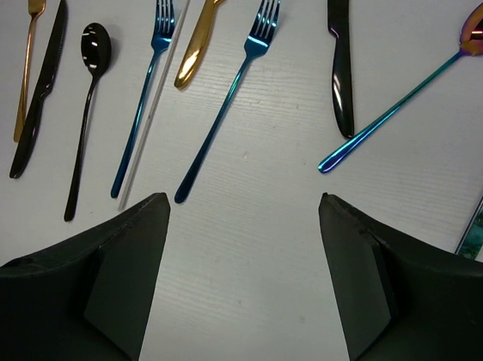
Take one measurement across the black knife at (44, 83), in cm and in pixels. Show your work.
Actual span ≈ 20.0 cm
Edge pixels: (17, 177), (66, 9)
Apparent span = √((66 − 17)² + (177 − 9)²) = 175 px
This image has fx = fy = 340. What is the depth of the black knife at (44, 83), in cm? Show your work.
Depth = focal length × actual span ÷ apparent span = 340 × 20.0 ÷ 175 = 38.9 cm
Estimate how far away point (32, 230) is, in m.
0.355
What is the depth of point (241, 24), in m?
0.332
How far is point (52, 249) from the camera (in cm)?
8.6
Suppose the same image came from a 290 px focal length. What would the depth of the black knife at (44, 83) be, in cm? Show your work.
Depth = focal length × actual span ÷ apparent span = 290 × 20.0 ÷ 175 = 33.1 cm
